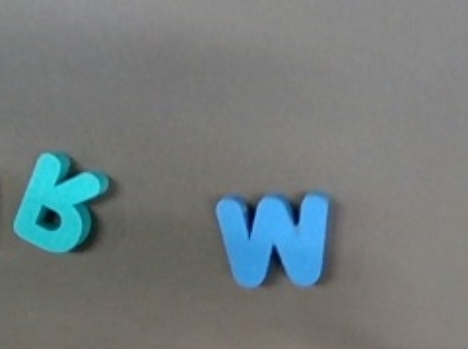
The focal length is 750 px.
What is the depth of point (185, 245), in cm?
27.0
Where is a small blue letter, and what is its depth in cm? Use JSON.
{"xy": [276, 233], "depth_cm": 25.6}
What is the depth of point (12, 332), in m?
0.287
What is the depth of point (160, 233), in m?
0.271
